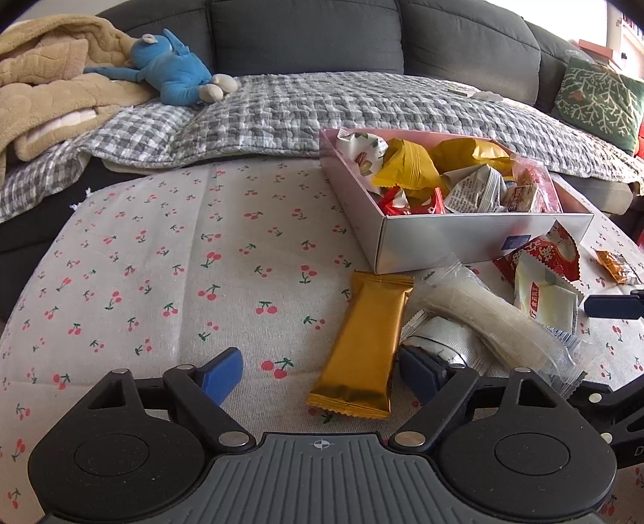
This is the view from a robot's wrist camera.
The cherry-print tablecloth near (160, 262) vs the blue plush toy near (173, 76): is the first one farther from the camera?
No.

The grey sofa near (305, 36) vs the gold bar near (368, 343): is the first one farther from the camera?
Yes.

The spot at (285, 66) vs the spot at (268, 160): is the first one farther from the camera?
Yes.

